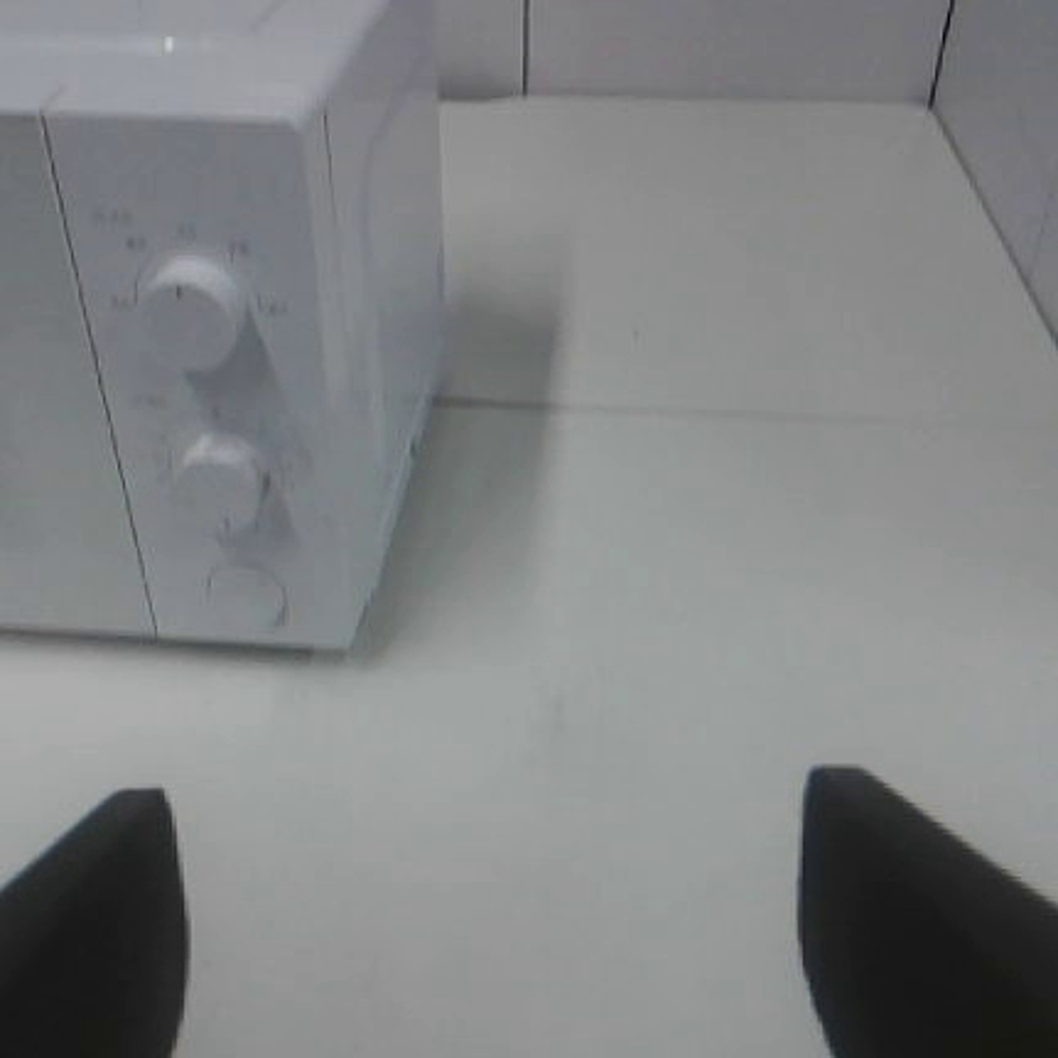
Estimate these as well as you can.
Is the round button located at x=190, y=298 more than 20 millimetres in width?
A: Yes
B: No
A
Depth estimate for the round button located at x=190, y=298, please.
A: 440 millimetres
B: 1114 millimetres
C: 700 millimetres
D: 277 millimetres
A
